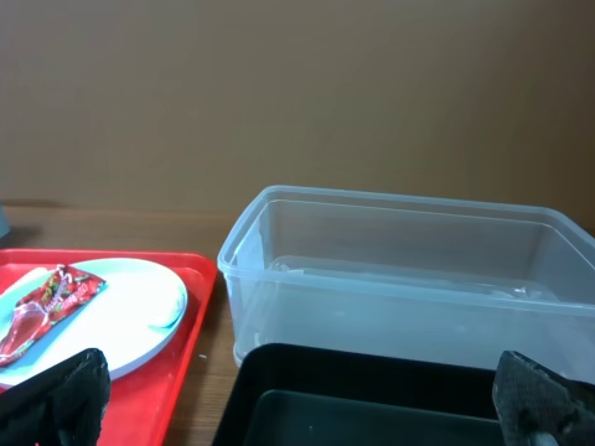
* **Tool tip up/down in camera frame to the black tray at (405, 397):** down
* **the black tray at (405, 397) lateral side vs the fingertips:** right
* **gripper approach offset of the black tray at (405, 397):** 15.2 cm
